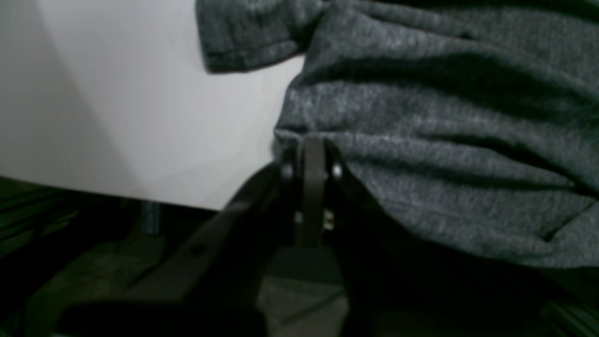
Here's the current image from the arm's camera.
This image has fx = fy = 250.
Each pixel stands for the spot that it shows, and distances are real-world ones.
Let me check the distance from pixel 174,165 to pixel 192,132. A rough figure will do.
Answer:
21 millimetres
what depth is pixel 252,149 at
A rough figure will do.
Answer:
137 millimetres
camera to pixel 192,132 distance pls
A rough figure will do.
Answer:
136 millimetres
